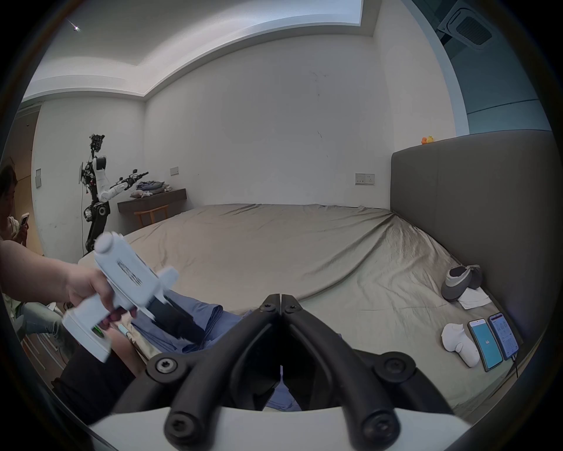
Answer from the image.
### Range to pixel (211, 294), in centimetres?
42.4 cm

### From the viewpoint of this shot, is pixel (242, 124) under 62 cm away? Write 1 for yes and 0 for no.
0

### Where along the depth axis is pixel (380, 105), counting from the camera, in centimetres?
104.4 cm

### does the camera sit more than 40 cm from pixel (148, 260)
Write 1 for yes and 0 for no.
1

### Estimate the distance between the camera and pixel (328, 88). (in centimetres)
112.1 cm

### Distance of pixel (357, 135) relative to pixel (211, 294), in centimetres?
150.7 cm

### Distance of pixel (318, 277) from the lens, in centimetres?
48.4 cm

### Estimate the camera's range to pixel (357, 135). (in centimetres)
120.6 cm

